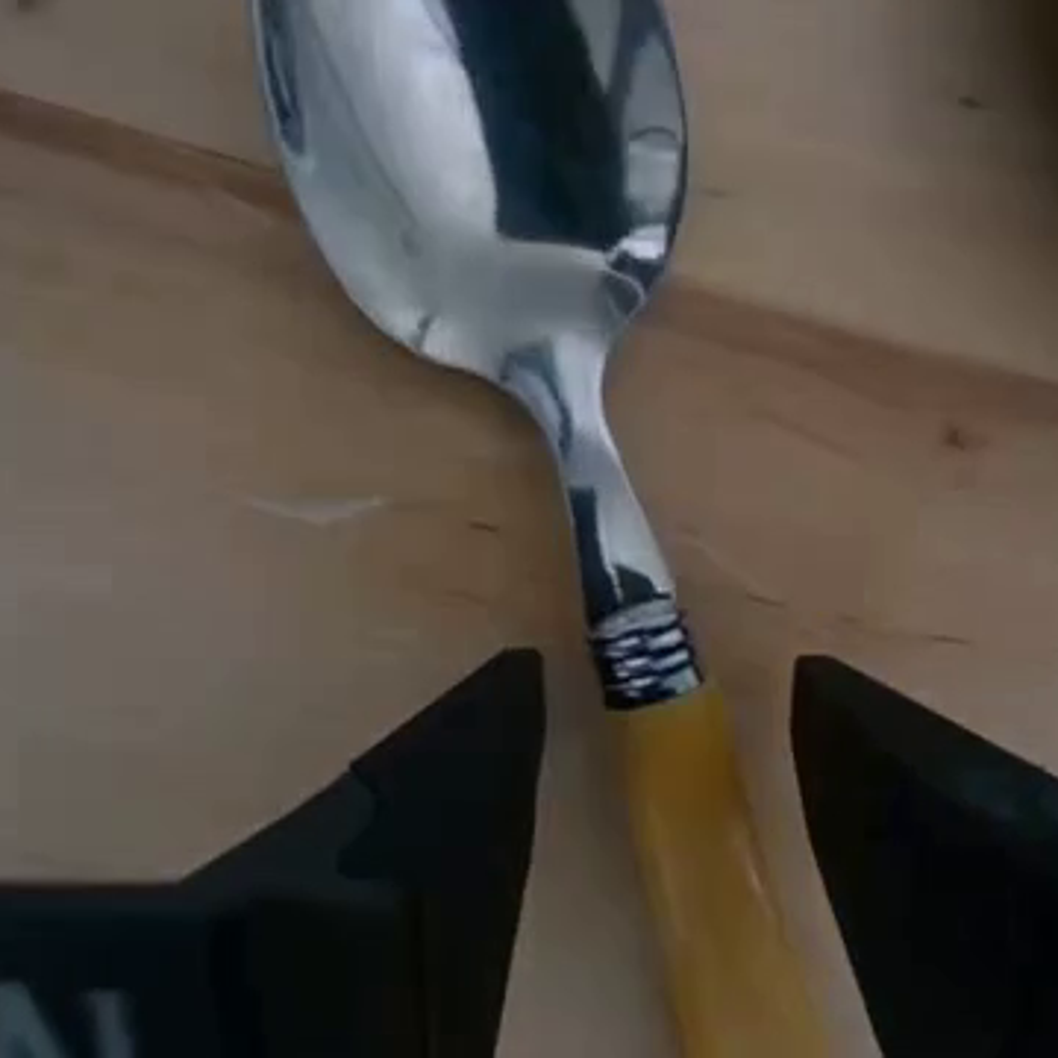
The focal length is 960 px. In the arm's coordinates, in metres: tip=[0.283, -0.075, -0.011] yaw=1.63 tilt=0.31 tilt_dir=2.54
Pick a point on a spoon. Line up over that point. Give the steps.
Spoon: pixel (589, 442)
Where the gripper would land: (677, 704)
Gap right in the image ~ -0.011 m
Gap up in the image ~ 0.031 m
Image right, in the arm's axes = (cos(yaw), sin(yaw)) = (cos(1.63), sin(1.63)) = (-0.059, 0.998)
Image up, in the arm's axes = (-sin(yaw), cos(yaw)) = (-0.998, -0.059)
Move = gap right * image right + gap up * image up = -0.011 * (-0.059, 0.998) + 0.031 * (-0.998, -0.059) = (-0.030, -0.013) m
Target = tip + move = (0.283, -0.075) + (-0.030, -0.013) = (0.253, -0.088) m
Distance to move = sqrt((-0.030)**2 + (-0.013)**2) = 0.033 m
Lined up already (within 0.02 m)? 0.033 >= 0.02, so no
